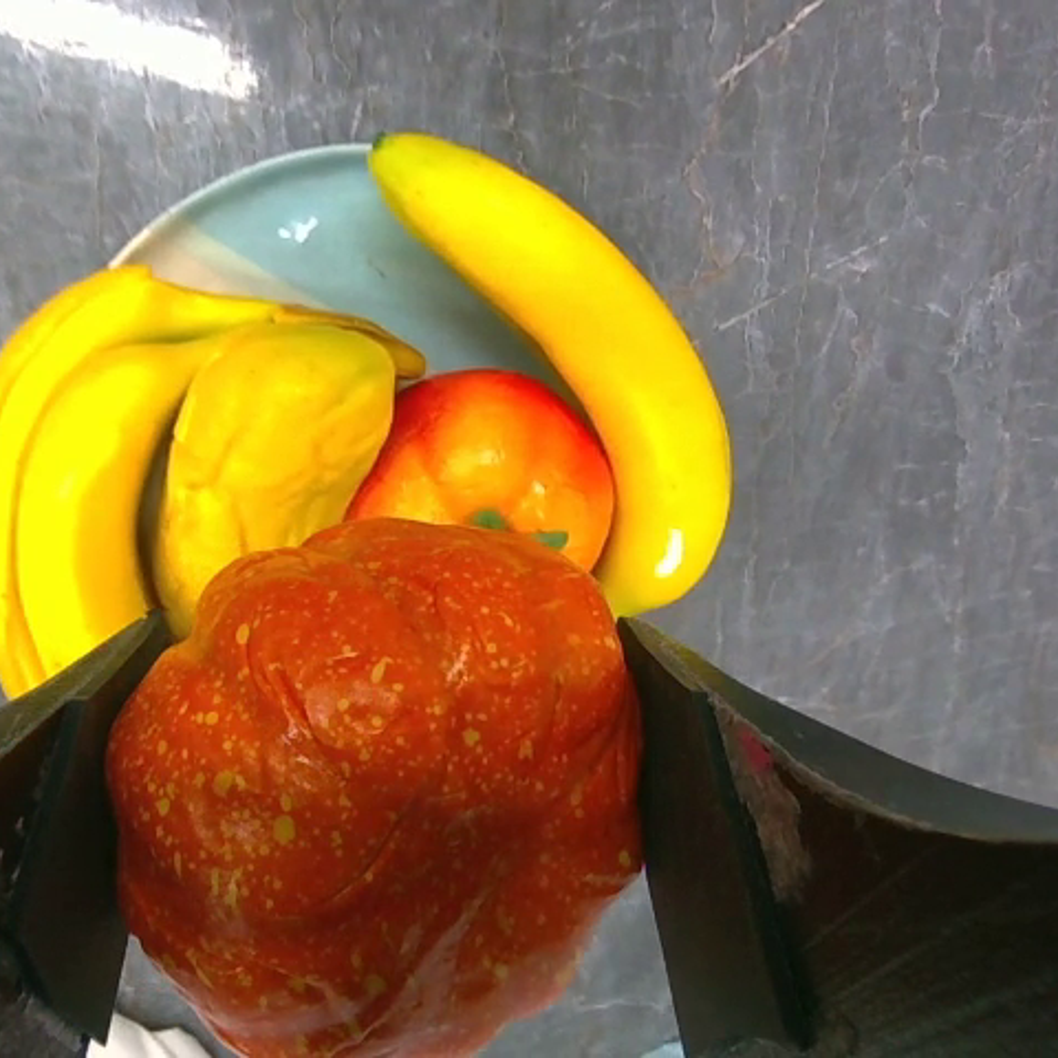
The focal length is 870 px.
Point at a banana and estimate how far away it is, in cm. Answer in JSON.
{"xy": [585, 353], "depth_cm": 22.8}
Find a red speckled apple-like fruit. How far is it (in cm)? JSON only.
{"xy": [386, 772], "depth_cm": 9.7}
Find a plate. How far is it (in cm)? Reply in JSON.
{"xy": [276, 232], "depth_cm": 26.4}
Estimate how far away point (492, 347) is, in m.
0.29
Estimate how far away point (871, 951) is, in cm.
7.0
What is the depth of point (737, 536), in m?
0.34
